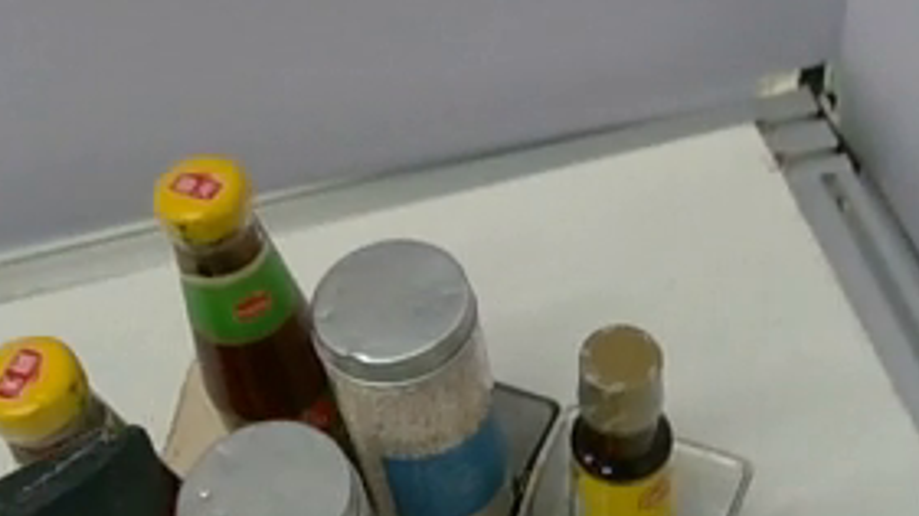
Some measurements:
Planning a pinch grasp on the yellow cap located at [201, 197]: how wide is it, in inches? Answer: 1.3 inches
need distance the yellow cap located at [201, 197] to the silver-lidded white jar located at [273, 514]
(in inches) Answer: 4.4 inches
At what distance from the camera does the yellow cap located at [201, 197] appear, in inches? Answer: 17.1 inches
